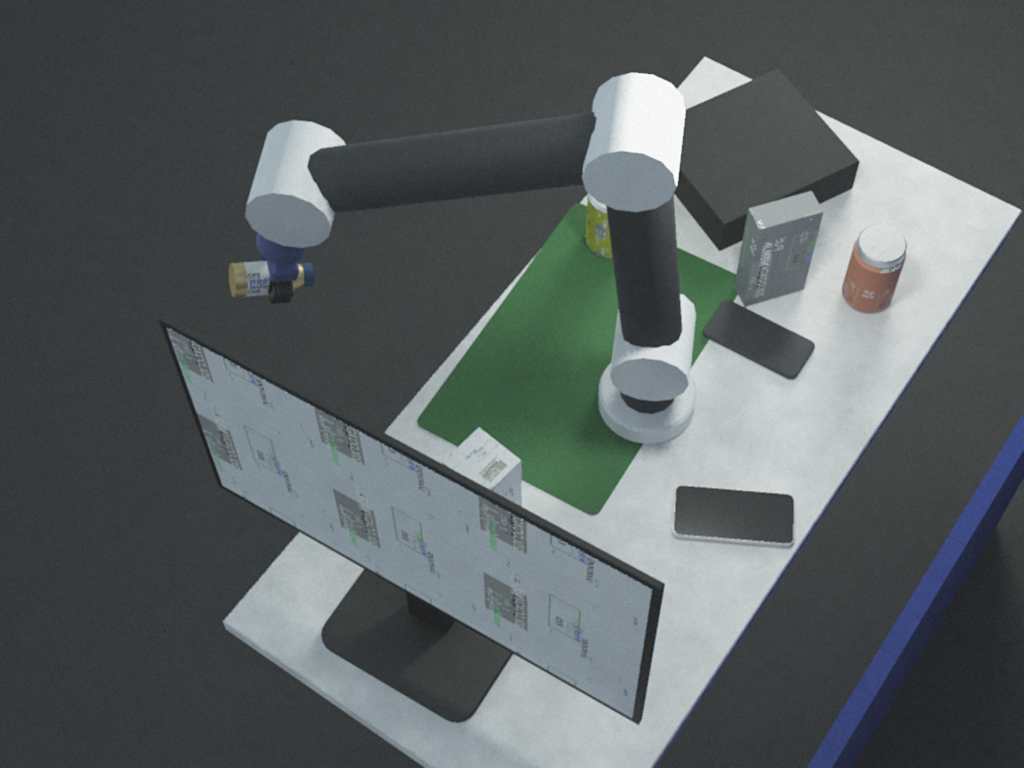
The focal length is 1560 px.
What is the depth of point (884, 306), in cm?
217.2
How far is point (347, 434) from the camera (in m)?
1.58
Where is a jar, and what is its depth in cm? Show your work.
Pixel: (874, 268)
Edges: (860, 310), (888, 226)
Size in the image = √((888 − 860)² + (310 − 226)²) = 89 px
Physical size ≈ 12.7 cm
Depth = focal length × physical size / size in the image = 1560 × 12.7 / 89 = 222.6 cm
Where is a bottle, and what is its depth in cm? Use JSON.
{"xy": [259, 278], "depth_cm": 195.1}
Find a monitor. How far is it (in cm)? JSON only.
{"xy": [421, 548], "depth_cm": 171.5}
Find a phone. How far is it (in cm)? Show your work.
Pixel: (734, 515)
Edges: (673, 510), (794, 520)
Size in the image = √((794 − 673)² + (520 − 510)²) = 121 px
Physical size ≈ 15.4 cm
Depth = focal length × physical size / size in the image = 1560 × 15.4 / 121 = 198.5 cm
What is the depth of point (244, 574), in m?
2.89
